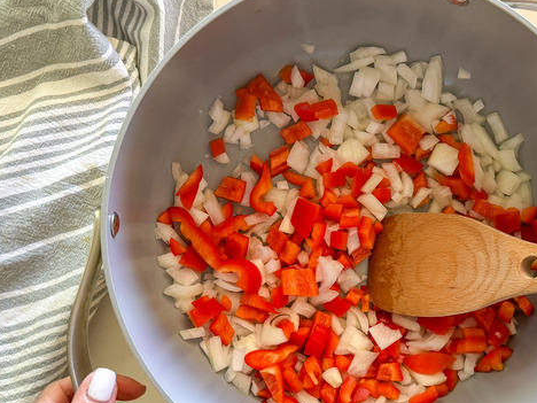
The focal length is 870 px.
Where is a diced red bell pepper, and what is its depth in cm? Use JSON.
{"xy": [195, 237], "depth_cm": 48.7}
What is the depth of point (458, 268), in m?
0.454
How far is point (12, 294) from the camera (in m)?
0.478
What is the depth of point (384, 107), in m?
0.503
